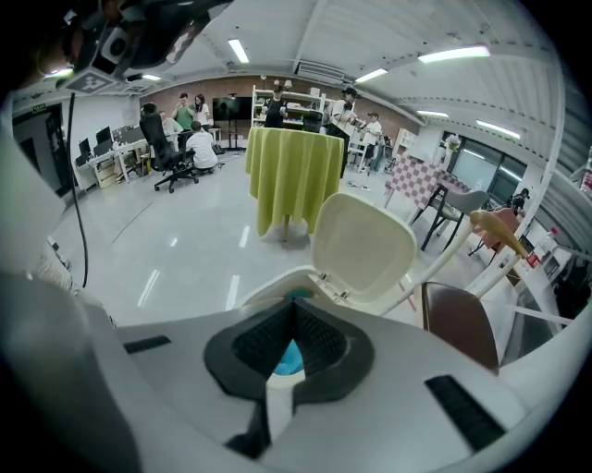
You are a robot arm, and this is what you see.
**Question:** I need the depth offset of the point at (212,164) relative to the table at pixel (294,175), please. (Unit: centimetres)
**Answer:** The point at (212,164) sits 135.9 cm further back.

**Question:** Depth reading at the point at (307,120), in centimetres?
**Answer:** Approximately 231.6 cm.

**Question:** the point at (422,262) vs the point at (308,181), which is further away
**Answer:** It's the point at (422,262).

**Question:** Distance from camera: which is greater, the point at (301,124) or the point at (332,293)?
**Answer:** The more distant is the point at (301,124).

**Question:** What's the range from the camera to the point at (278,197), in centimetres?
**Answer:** About 77.1 cm from the camera.

